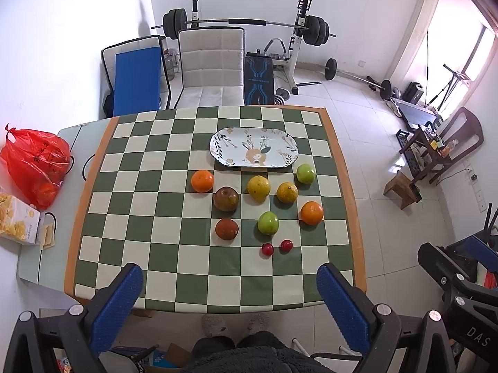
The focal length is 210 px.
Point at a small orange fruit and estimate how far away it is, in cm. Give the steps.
Pixel: (201, 180)
Endpoints: (190, 181), (213, 181)
Size in pixels = 213 - 190 = 23 px
Actual size ≈ 6.0 cm
Distance = focal length × actual size / size in pixels = 210 × 6.0 / 23 = 54.8 cm
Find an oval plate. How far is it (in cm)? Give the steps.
Pixel: (236, 146)
Endpoints: (209, 146), (297, 148)
Size in pixels = √((297 - 209)² + (148 - 146)²) = 88 px
Actual size ≈ 27.3 cm
Distance = focal length × actual size / size in pixels = 210 × 27.3 / 88 = 65.1 cm
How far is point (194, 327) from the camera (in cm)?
101.5
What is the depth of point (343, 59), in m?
1.880
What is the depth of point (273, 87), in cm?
163.0
